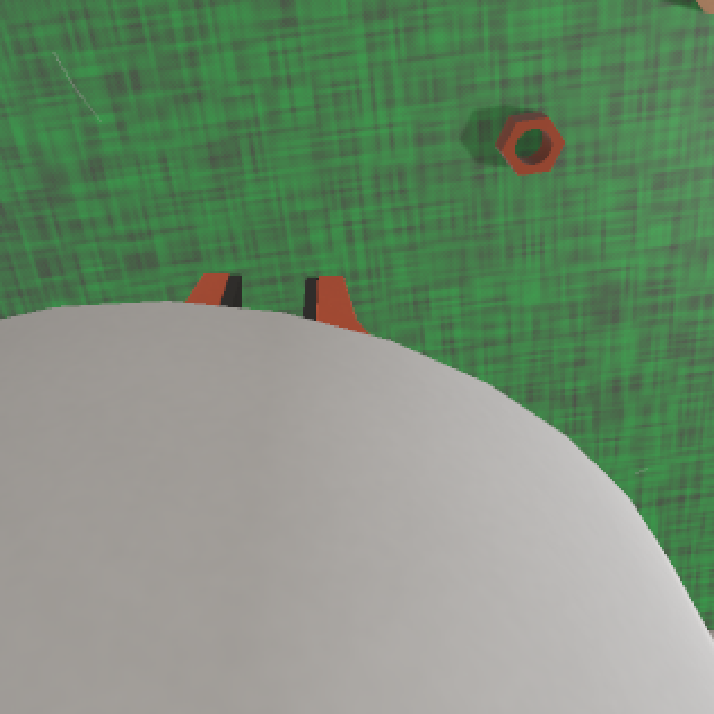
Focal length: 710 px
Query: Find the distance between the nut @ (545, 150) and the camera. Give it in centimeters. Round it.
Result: The estimated depth of the nut @ (545, 150) from the camera is 25 centimetres.
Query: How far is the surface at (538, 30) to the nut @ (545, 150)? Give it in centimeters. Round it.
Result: Taking depth into account, the surface at (538, 30) and the nut @ (545, 150) are 4 centimetres apart.
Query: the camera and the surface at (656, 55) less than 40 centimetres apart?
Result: yes
